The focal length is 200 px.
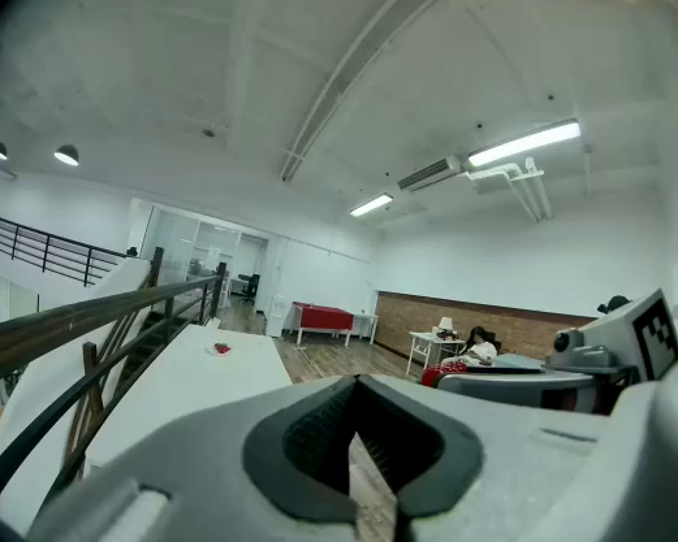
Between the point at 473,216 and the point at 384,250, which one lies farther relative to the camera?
the point at 384,250

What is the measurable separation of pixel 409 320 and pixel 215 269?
5005mm

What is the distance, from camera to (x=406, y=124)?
196.8 centimetres

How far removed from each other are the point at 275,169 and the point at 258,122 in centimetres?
127.5

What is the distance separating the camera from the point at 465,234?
9.684ft

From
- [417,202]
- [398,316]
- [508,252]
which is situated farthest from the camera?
[398,316]

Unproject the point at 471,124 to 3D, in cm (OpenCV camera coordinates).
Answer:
(138.2, -162.6, 158.9)

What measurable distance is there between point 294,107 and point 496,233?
3388 millimetres

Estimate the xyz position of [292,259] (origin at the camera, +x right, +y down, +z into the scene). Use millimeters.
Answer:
(-988, -251, 4120)

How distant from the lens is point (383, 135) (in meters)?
2.272

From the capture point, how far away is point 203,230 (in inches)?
185.88

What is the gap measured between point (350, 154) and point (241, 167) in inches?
89.16

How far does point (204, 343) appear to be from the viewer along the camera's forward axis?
2.925ft

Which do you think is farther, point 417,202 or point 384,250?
point 384,250

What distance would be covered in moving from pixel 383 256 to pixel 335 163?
253.5cm

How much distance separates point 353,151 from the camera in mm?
2727

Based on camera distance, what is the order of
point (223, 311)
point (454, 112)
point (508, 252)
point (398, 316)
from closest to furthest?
point (454, 112) < point (508, 252) < point (398, 316) < point (223, 311)

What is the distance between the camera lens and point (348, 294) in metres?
4.654

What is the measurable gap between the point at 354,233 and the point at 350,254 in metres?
0.522

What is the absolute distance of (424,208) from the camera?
11.391 feet

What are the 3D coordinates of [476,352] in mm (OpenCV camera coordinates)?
(1682, 996, 1952)

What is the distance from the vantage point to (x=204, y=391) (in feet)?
1.710

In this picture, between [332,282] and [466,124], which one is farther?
[332,282]
